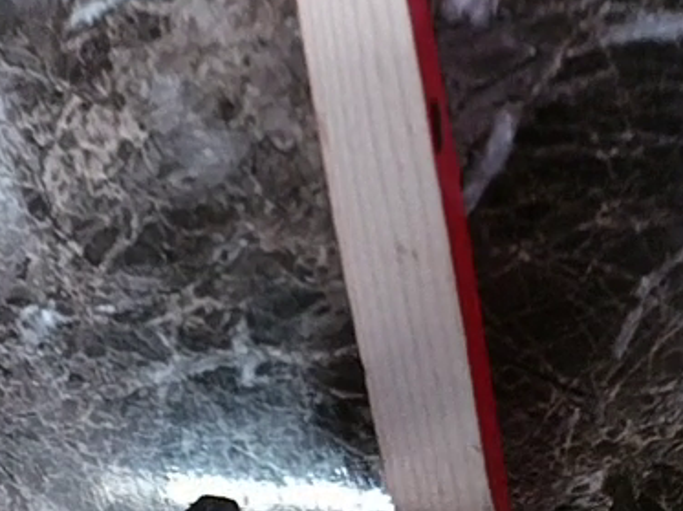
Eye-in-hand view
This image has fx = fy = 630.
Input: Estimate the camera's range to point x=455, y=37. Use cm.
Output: 9.8 centimetres
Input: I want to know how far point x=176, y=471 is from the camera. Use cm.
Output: 13.1 centimetres
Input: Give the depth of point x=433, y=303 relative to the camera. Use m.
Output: 0.098 metres
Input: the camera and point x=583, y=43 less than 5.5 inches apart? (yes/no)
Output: yes
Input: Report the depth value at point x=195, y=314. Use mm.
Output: 122 millimetres
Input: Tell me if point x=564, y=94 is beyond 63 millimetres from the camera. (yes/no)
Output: yes
